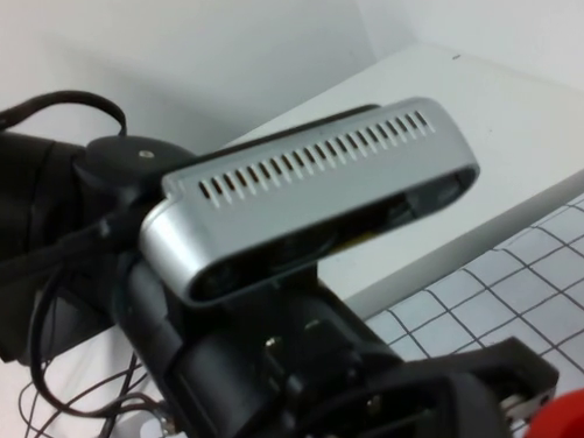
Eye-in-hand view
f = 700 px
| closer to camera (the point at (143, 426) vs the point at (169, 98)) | The point at (143, 426). |
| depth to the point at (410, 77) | 110.4 cm. |
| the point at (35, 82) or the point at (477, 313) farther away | The point at (35, 82). |
